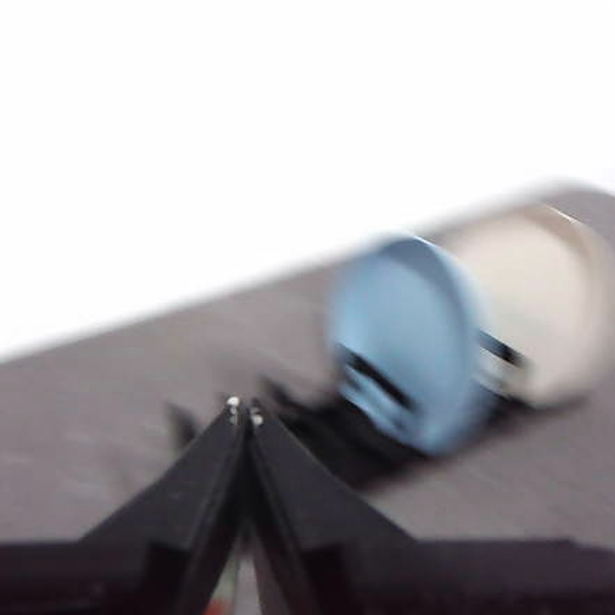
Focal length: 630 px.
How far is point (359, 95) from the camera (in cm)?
91.3
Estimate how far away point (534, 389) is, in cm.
63.8
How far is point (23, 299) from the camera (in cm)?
81.4
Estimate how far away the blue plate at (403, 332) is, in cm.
60.9
